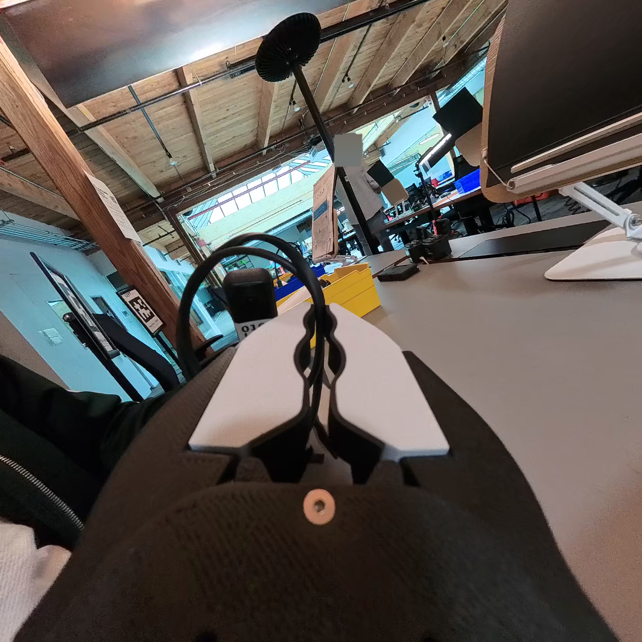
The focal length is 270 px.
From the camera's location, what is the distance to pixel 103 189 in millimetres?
1712

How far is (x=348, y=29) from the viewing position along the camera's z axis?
3.35 m

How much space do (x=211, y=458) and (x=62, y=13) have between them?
2.91m

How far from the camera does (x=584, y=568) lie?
0.420ft

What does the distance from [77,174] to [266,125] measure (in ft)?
14.22

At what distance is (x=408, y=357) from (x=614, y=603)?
0.477 ft

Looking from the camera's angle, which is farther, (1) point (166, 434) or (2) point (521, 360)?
(2) point (521, 360)

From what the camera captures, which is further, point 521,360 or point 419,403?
point 521,360

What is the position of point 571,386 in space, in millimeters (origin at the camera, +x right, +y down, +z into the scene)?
(200, 52, 215)

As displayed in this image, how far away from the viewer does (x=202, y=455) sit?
63 millimetres

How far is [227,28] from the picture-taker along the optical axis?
189.9cm

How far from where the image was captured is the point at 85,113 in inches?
111.01

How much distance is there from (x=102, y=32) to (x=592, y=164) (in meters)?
2.76

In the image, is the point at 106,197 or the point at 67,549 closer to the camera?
the point at 67,549

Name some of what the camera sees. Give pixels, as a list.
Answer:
- coiled black cable (243,248)

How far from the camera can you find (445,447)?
0.07 metres

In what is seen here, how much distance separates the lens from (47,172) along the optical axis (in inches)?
60.87

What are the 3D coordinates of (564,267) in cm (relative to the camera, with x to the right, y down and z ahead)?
(33.7, -7.4, 37.3)
